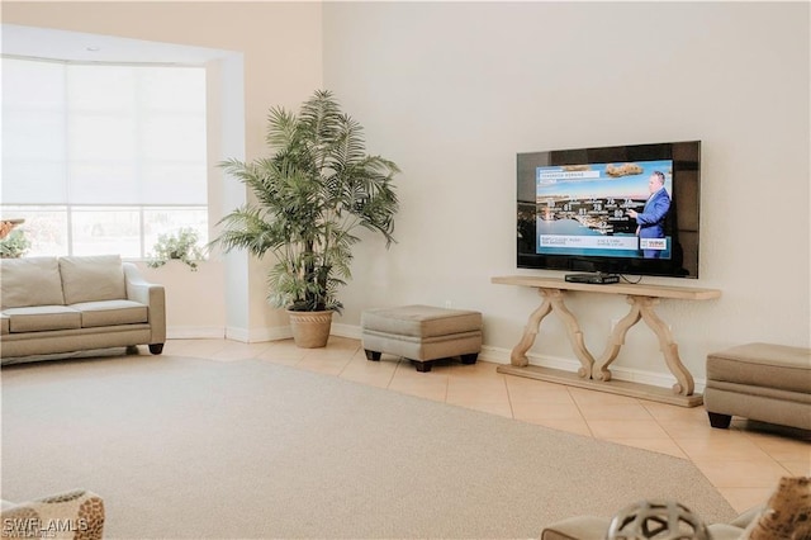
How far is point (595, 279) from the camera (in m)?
5.74
